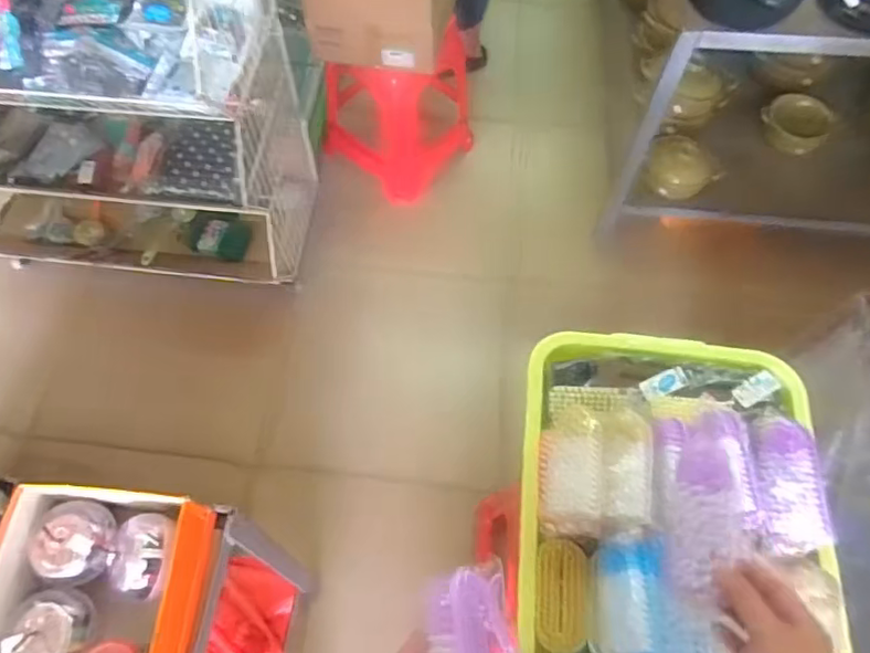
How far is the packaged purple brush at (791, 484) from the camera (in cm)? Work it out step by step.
Edges: (774, 413), (804, 556)
True size parallel to the image plane: about 16.5 cm
Size in pixels = sqrt((804 - 774)^2 + (556 - 413)^2) = 146 px
Focal length: about 640 px
Depth = focal length * true size / size in pixels = 640 * 16.5 / 146 = 72.3 cm
